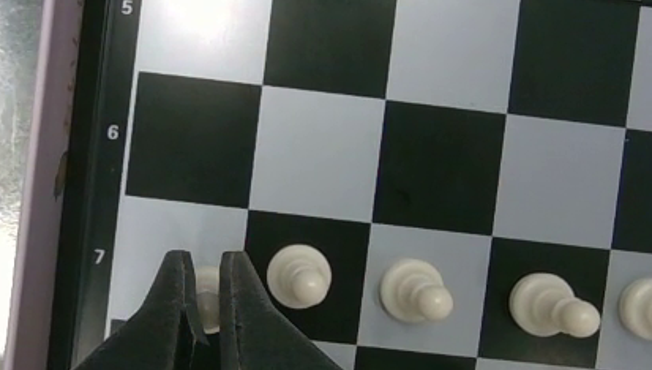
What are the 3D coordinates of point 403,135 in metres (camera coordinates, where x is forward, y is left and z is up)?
(0.180, -0.019, 0.013)

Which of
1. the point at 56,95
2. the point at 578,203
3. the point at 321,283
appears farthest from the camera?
the point at 578,203

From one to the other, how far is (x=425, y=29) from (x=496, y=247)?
0.059 m

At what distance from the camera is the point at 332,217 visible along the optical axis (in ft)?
0.580

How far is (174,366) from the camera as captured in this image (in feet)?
0.271

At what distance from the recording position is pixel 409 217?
0.180 m

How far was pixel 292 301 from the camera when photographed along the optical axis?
170mm

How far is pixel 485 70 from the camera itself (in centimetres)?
18.3

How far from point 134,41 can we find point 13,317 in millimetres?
74

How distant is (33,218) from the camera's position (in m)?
0.135

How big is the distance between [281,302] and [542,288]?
66 millimetres

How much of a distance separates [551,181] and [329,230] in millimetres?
59

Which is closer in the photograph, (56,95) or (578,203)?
(56,95)

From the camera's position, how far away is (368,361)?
17.9 cm

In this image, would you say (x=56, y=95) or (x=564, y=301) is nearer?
(x=56, y=95)

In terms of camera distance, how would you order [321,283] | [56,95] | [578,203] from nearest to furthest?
[56,95], [321,283], [578,203]

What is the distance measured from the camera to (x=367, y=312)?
0.586ft

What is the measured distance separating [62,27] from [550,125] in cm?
12.3

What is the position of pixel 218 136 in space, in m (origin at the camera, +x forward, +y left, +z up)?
(0.172, 0.028, 0.012)

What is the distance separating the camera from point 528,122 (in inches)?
7.31

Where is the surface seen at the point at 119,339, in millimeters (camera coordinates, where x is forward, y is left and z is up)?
(91, 29, -21)

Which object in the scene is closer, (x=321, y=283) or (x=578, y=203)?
(x=321, y=283)
